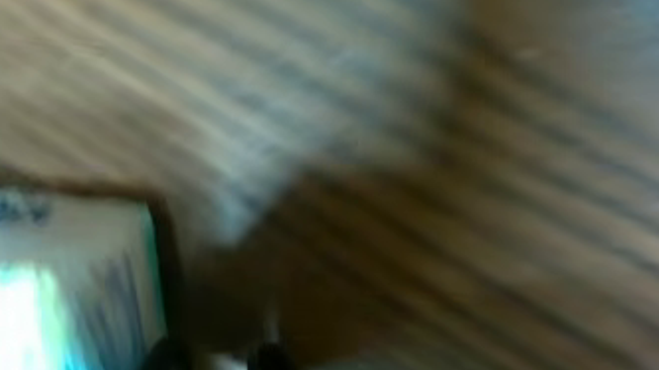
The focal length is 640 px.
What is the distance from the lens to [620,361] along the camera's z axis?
0.294 feet

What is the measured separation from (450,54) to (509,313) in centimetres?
3.5

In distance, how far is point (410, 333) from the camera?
0.312ft

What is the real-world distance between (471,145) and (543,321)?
2.5 cm

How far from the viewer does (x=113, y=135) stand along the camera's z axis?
94 mm

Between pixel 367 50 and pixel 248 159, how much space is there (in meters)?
0.023

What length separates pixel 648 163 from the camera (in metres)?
0.080

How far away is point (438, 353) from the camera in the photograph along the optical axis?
9.5 cm

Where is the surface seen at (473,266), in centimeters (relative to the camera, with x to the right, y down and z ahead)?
(1.8, 1.0, 8.9)

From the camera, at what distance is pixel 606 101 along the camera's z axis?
0.078 m

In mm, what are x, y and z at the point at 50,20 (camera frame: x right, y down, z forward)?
(-41, -24, 89)

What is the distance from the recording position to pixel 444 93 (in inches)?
3.21

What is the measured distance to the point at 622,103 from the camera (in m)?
0.078

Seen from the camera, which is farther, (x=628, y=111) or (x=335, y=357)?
(x=335, y=357)

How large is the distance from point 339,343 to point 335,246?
0.052ft

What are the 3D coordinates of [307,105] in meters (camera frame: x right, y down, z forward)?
(-0.003, -0.011, 0.086)

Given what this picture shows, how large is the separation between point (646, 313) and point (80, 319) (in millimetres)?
71

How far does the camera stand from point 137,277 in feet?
0.303

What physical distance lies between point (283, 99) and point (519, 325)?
4.3 cm
